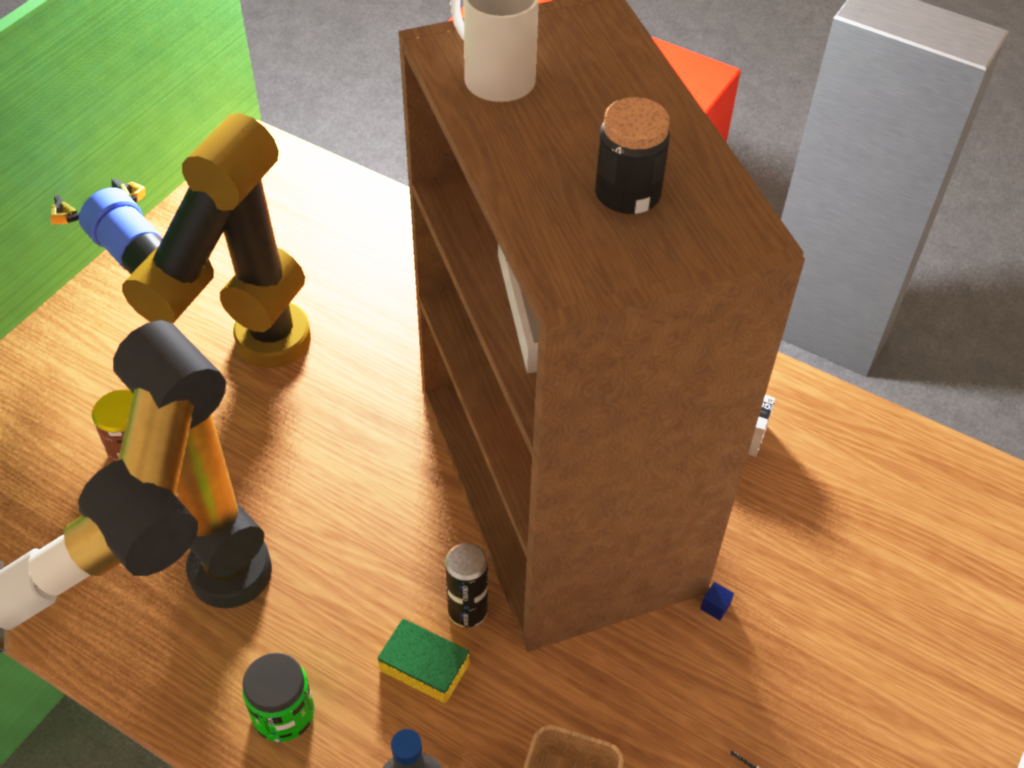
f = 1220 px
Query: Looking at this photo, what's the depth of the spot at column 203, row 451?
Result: 4.6 ft.
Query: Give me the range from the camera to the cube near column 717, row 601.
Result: 5.3 ft.
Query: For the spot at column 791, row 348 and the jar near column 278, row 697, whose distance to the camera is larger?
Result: The spot at column 791, row 348.
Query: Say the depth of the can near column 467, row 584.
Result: 5.0 ft.
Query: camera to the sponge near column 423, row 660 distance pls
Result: 5.0 ft.
